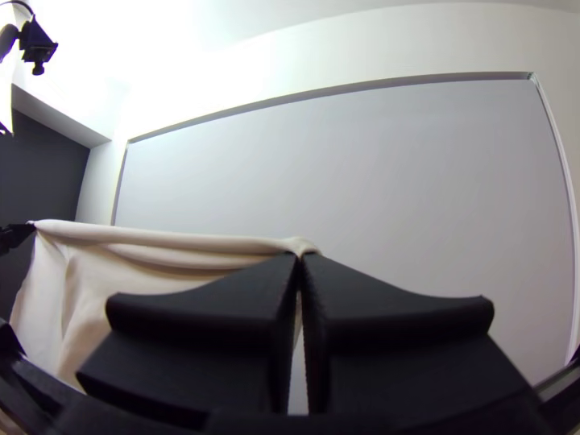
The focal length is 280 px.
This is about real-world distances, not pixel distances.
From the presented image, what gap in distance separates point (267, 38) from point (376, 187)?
2.732 ft

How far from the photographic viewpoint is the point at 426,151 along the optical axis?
0.706 metres

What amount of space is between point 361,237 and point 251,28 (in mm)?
1033

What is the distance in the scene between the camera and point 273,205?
870 mm

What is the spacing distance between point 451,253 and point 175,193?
100.0 centimetres

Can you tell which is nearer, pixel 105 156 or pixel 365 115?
pixel 365 115

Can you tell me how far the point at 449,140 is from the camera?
0.682 meters

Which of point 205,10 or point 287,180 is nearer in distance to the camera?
point 287,180

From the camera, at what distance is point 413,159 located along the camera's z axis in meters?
0.719

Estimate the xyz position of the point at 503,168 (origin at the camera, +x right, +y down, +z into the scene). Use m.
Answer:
(0.603, -0.119, 0.604)

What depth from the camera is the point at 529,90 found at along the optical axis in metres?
0.573

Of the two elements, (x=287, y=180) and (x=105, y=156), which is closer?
(x=287, y=180)

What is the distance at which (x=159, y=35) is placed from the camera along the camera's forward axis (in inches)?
43.51

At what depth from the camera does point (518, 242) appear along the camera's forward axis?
0.565 meters

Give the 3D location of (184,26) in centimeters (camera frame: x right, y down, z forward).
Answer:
(-53.9, -92.3, 105.3)

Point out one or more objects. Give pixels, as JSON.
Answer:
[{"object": "shirt", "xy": [147, 250]}]

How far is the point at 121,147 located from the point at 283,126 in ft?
3.391

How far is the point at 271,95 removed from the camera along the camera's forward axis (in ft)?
3.097
